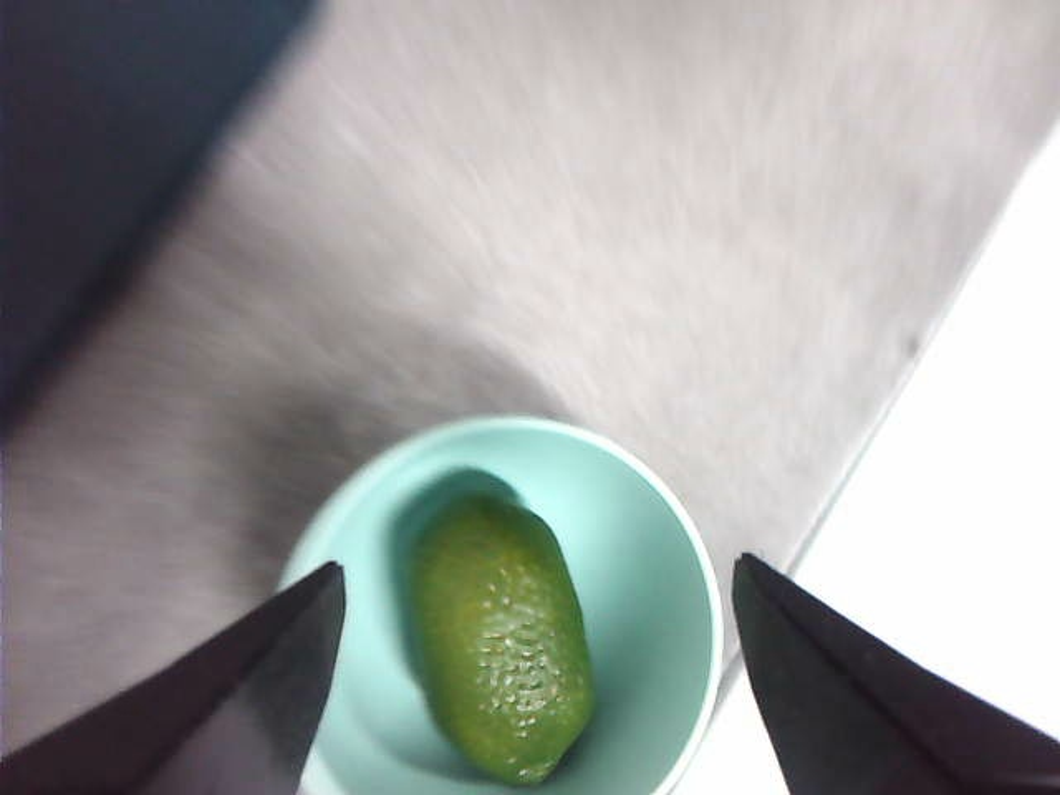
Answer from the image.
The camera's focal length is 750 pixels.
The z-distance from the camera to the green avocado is 20.5 cm.
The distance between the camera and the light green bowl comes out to 23.2 cm.
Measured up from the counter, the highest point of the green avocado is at 4.9 cm.
